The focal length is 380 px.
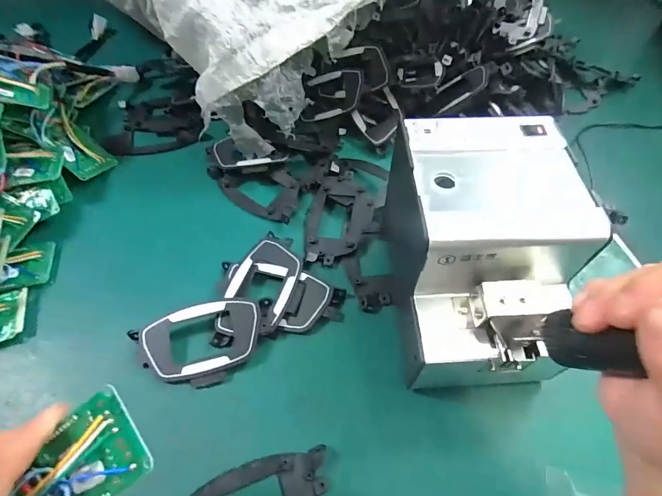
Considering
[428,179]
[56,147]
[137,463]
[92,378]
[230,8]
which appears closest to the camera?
[137,463]

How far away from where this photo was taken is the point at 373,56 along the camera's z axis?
1.552ft

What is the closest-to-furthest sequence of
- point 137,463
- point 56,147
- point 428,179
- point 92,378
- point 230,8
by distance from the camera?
point 137,463 → point 428,179 → point 92,378 → point 230,8 → point 56,147

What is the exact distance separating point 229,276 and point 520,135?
285 millimetres

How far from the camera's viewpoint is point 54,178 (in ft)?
1.393

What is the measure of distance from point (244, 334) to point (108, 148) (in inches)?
13.03

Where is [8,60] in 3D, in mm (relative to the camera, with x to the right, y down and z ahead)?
(-369, -216, 461)

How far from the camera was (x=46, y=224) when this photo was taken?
41.8 cm

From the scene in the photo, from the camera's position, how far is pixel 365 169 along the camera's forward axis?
447 millimetres

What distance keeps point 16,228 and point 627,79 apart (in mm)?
811

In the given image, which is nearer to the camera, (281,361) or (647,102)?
(281,361)

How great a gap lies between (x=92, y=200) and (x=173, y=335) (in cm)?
20.6

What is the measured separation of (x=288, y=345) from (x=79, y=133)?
360mm

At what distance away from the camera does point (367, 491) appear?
0.926ft

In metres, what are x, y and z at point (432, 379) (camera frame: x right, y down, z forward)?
(0.088, 0.113, 0.326)

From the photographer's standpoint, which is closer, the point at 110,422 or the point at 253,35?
the point at 110,422

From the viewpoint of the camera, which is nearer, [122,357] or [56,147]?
[122,357]

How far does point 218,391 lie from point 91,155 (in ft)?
1.075

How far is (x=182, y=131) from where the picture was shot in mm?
500

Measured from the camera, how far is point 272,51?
389 millimetres

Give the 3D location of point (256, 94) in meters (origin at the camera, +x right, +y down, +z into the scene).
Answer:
(-0.075, -0.157, 0.397)

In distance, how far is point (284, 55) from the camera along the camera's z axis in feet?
1.288

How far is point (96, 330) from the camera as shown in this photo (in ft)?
1.150
